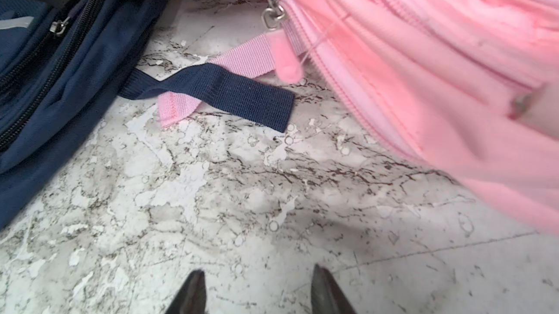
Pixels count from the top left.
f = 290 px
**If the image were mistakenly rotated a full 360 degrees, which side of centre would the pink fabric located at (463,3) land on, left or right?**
right

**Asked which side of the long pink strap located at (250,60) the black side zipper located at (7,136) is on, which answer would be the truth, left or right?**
left

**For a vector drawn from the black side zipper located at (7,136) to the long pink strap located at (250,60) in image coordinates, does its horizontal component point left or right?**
right

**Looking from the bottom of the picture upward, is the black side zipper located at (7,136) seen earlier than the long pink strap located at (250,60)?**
yes

